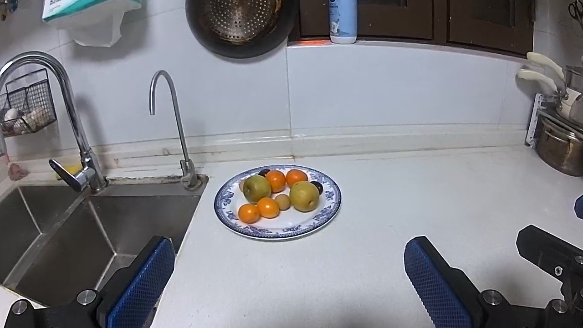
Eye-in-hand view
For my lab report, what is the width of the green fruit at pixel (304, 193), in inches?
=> 1.9 inches wide.
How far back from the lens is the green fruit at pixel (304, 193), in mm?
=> Maybe 441 millimeters.
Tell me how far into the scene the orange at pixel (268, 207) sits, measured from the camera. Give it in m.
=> Approximately 0.438 meters.
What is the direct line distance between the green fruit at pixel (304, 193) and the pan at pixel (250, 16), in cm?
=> Roughly 33.7 centimeters.
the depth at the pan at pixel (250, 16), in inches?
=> 18.7 inches from the camera.
